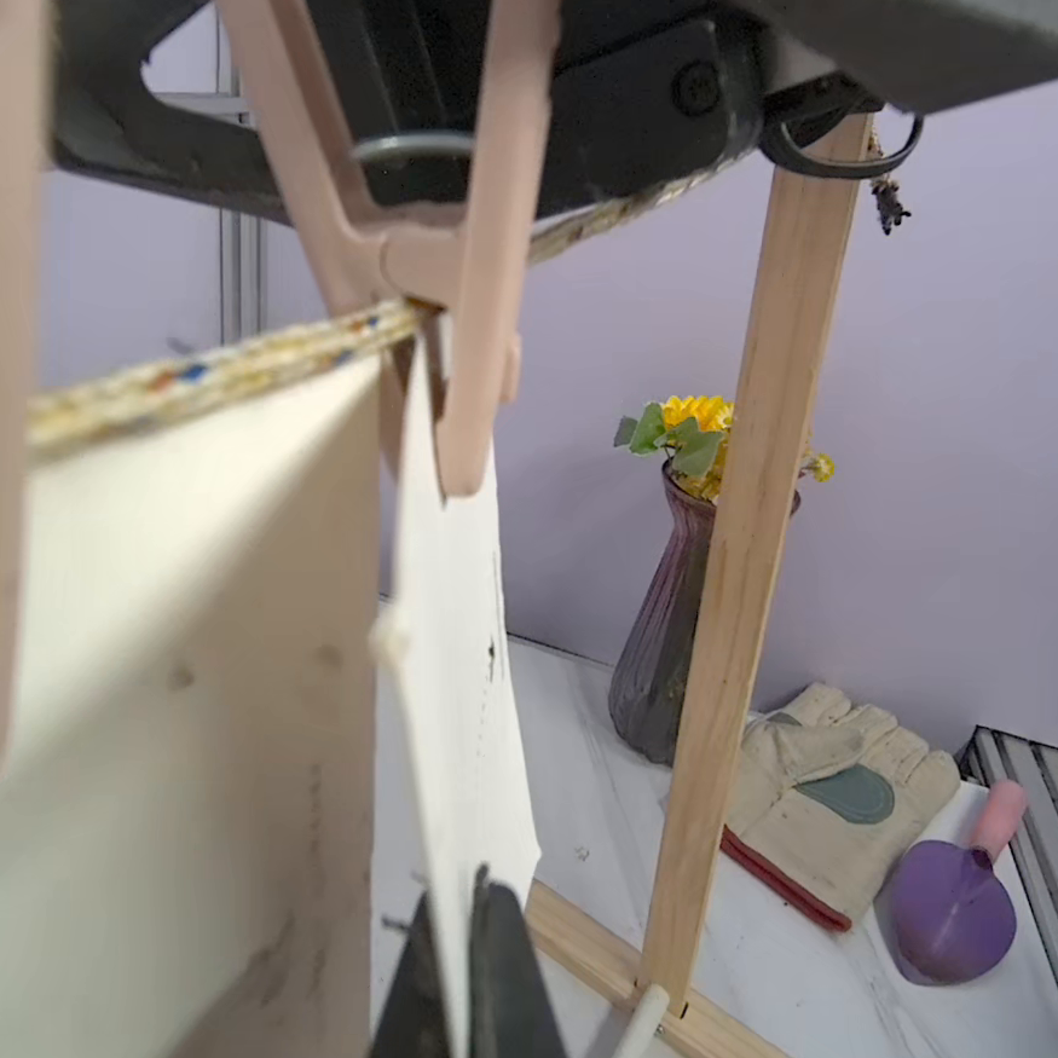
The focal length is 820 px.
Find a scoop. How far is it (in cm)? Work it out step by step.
Pixel: (950, 913)
Opposite edges: (891, 876), (1003, 885)
Size in pixels = √((1003 − 891)² + (885 − 876)²) = 112 px
Real size ≈ 7.5 cm
Distance from the camera = focal length × real size ÷ size in pixels = 820 × 7.5 ÷ 112 = 54.9 cm
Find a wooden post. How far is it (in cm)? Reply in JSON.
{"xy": [805, 232], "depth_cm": 29.5}
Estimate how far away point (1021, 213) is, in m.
0.580
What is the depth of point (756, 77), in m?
0.141
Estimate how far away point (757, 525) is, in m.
0.340
